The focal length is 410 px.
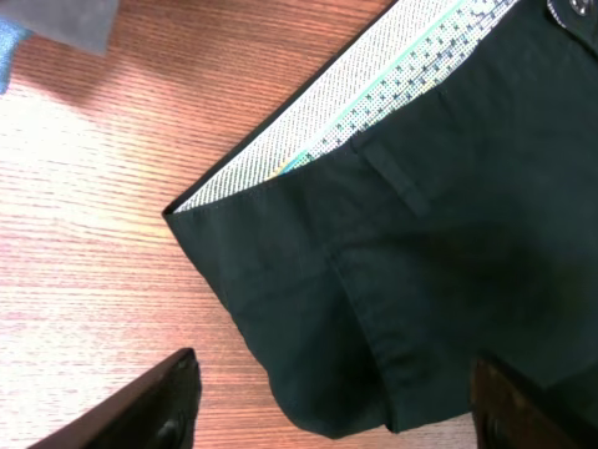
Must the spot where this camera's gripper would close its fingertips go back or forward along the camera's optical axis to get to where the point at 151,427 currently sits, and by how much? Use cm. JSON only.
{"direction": "back", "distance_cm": 1.9}

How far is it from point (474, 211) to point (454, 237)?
1.8cm

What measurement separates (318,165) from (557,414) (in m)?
0.156

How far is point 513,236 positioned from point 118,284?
21.1 centimetres

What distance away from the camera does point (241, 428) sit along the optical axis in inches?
8.87

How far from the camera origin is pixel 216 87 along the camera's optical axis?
0.188 meters

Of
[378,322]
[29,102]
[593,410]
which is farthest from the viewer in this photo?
[593,410]

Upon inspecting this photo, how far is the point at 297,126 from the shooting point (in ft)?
0.639

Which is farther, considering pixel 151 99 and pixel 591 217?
pixel 591 217

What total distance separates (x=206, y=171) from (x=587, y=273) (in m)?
0.232

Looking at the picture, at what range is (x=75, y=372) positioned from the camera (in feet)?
0.677

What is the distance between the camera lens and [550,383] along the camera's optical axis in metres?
0.243

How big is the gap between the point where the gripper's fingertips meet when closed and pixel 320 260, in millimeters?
115

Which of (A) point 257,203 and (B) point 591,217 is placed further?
(B) point 591,217

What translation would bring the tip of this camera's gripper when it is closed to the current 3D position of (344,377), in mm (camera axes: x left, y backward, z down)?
(-17, -123, 49)

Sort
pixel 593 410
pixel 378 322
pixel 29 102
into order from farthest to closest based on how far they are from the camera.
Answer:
pixel 593 410, pixel 378 322, pixel 29 102

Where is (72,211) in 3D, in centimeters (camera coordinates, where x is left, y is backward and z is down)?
(10.1, -19.1, -0.6)

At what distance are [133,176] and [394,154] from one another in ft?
0.410

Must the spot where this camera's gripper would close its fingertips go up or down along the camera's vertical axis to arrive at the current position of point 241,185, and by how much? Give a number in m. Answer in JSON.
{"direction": "up", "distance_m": 0.053}

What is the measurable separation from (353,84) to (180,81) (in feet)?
0.260

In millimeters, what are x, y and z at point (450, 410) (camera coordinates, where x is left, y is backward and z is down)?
(-89, -229, 110)

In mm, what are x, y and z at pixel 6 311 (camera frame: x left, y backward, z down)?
(132, -196, 39)

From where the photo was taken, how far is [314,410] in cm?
21.5

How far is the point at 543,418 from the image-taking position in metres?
0.059

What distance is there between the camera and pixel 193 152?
0.193m

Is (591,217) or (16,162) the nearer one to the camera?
(16,162)

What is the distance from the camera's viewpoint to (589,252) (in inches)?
9.11
